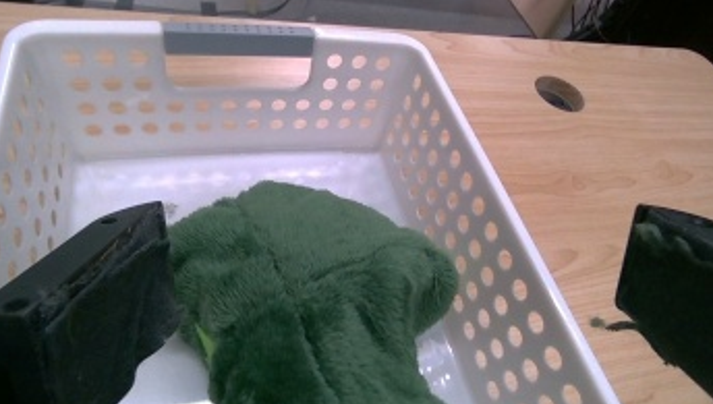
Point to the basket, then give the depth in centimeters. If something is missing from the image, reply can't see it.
(243, 40), 23.8 cm
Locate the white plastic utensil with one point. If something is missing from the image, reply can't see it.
can't see it
